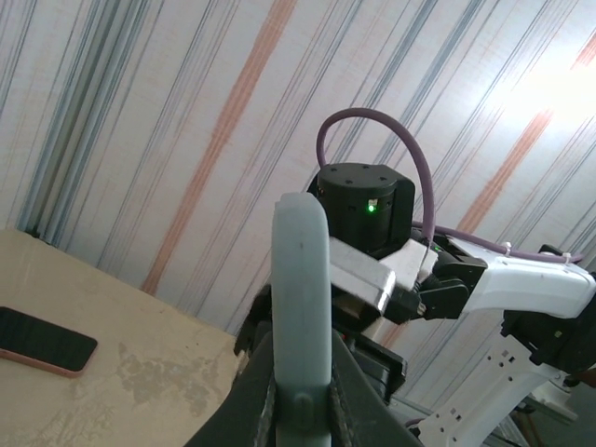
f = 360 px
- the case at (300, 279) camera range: 70 mm.
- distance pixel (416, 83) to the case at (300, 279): 703 mm.
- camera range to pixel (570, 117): 688 mm.
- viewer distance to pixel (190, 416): 527 mm.
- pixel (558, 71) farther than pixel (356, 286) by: 499 mm.
